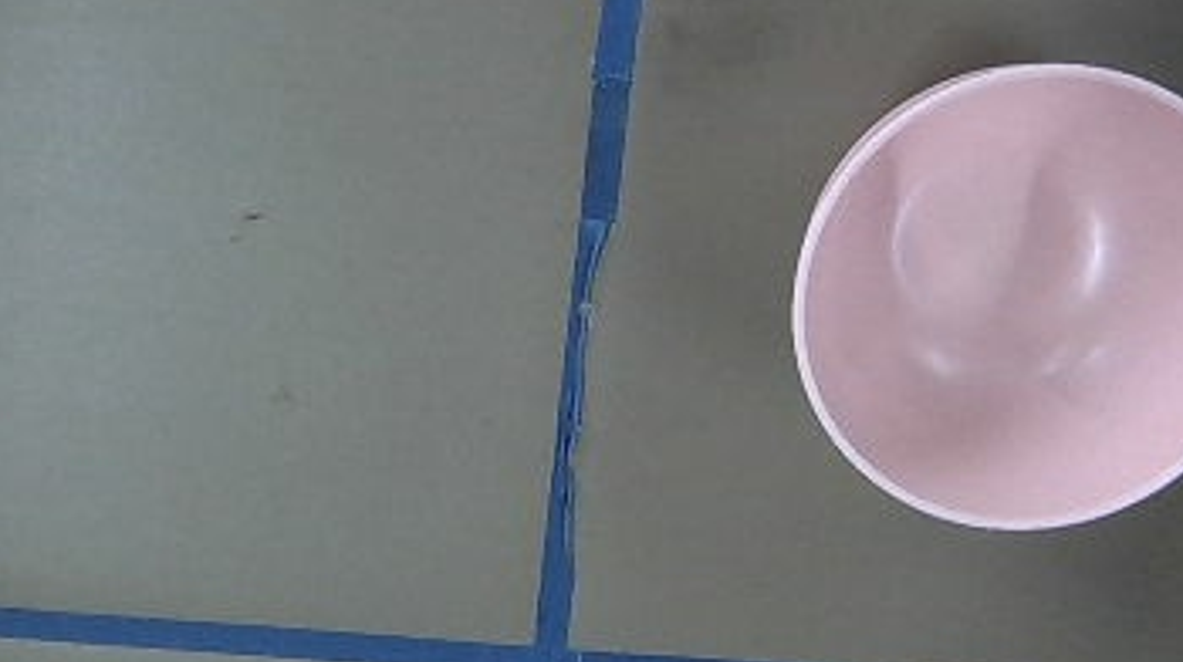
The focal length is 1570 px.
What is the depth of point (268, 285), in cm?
42.5
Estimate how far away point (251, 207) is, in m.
0.42
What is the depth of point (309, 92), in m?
0.41
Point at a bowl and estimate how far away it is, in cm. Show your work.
Pixel: (1042, 278)
Edges: (1037, 65), (1037, 528)
Size in the image = 528 - 65 = 463 px
Real size ≈ 11.7 cm
Depth = focal length × real size / size in the image = 1570 × 11.7 / 463 = 39.7 cm
